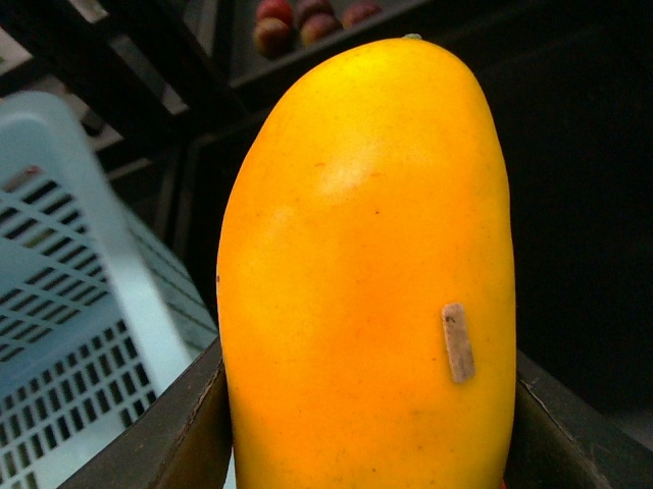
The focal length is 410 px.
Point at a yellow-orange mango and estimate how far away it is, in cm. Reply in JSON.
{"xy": [367, 264], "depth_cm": 6.4}
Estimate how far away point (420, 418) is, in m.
0.063
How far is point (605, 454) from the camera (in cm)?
6.1
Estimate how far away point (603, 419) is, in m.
0.067
